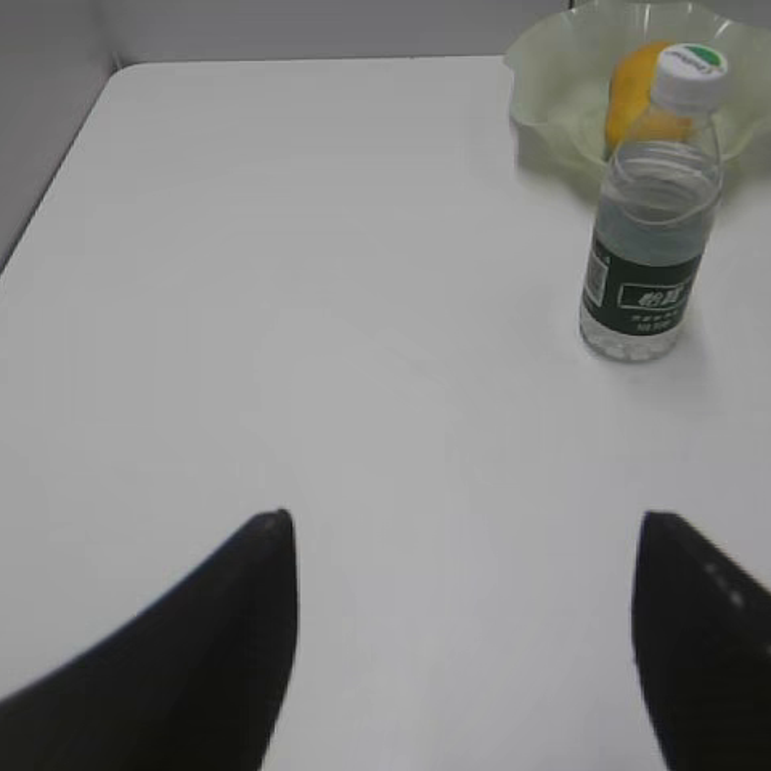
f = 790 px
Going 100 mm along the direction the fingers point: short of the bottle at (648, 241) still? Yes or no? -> yes
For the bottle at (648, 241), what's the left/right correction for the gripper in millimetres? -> My estimate is 93 mm to the right.
